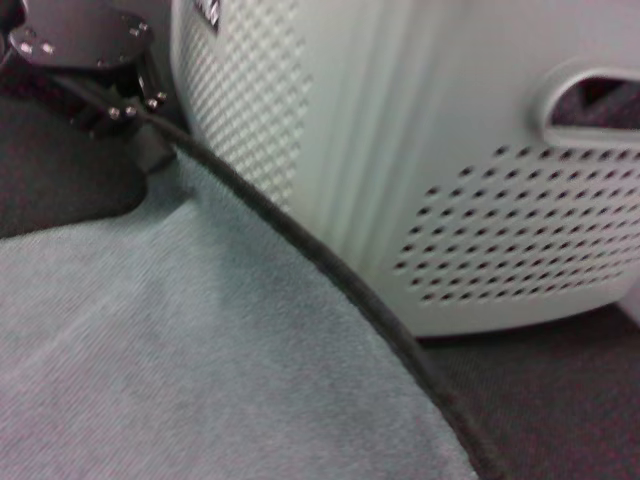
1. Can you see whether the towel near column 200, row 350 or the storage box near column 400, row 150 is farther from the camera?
The towel
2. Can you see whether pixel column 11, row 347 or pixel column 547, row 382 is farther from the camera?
Pixel column 547, row 382
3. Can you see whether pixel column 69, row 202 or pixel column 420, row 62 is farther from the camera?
Pixel column 69, row 202
